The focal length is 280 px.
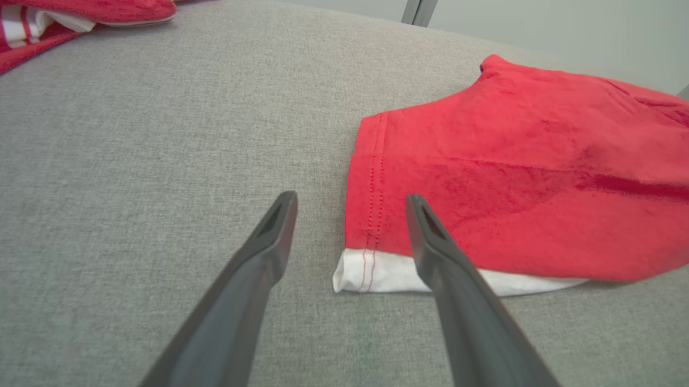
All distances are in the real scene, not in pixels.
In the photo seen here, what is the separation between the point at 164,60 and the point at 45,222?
0.142 m

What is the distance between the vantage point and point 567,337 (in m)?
0.149

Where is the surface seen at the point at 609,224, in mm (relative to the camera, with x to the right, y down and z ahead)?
(167, 20, 170)

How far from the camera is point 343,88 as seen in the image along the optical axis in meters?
0.222

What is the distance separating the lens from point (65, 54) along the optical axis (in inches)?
7.51

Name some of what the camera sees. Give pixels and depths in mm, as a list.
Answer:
- red garment [518, 178]: 163 mm

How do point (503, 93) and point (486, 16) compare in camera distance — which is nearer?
point (503, 93)

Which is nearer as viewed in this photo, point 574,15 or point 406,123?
point 406,123

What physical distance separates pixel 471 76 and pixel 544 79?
0.295 ft

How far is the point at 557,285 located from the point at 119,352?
21.8 centimetres

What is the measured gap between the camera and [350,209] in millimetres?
141

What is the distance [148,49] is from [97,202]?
0.145 meters

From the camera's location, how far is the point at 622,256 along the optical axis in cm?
16.5

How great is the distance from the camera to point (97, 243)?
12.3 centimetres

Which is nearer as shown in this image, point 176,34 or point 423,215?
point 423,215

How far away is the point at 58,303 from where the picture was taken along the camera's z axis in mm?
108

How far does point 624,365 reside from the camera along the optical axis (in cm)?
14.9

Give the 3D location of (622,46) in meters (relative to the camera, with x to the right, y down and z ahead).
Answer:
(0.819, -0.434, 0.764)
